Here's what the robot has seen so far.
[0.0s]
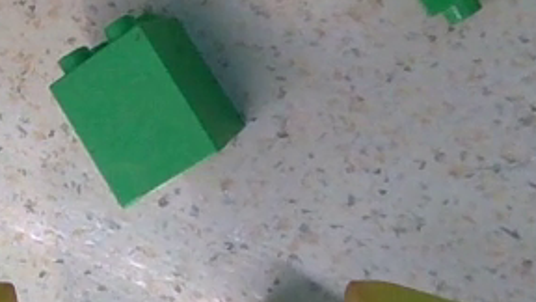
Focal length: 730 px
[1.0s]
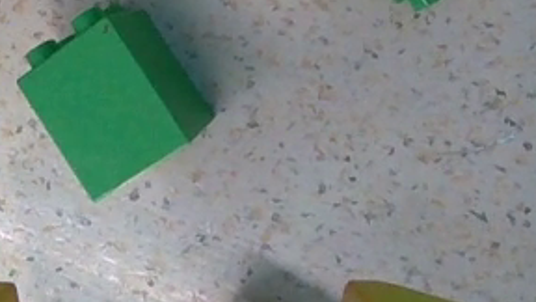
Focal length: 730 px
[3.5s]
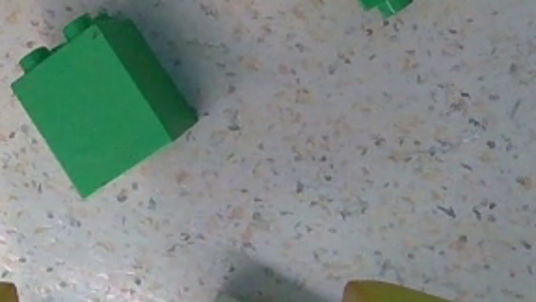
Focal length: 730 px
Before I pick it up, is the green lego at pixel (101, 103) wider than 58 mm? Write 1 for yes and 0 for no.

0

